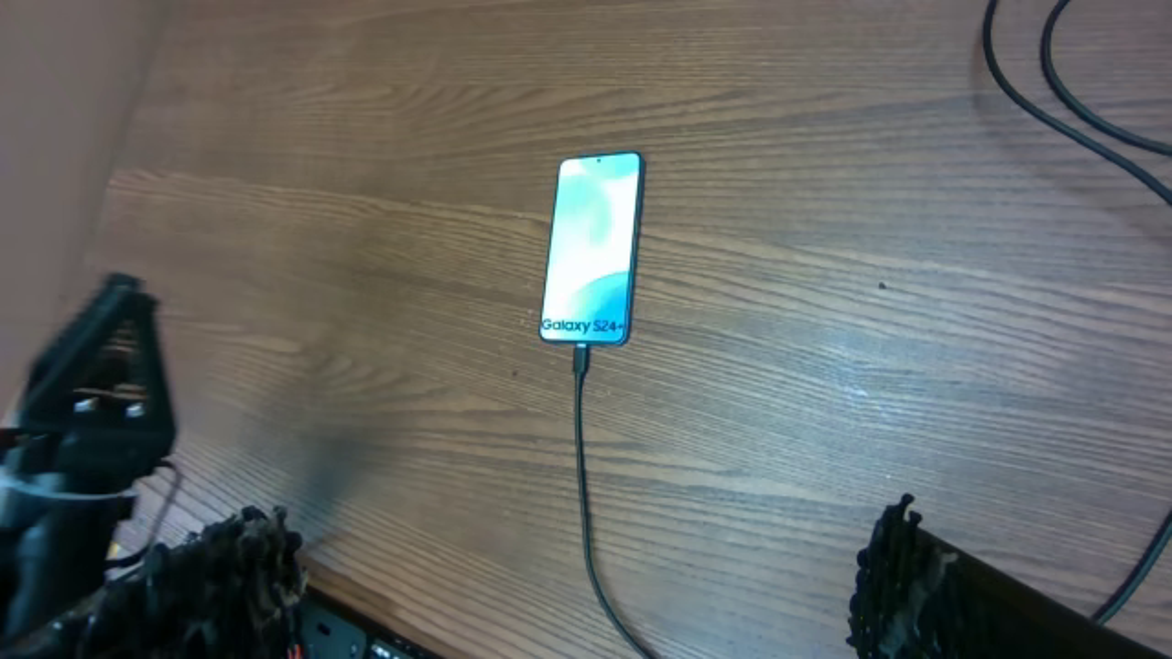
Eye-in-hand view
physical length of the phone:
6.2 inches
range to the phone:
19.3 inches
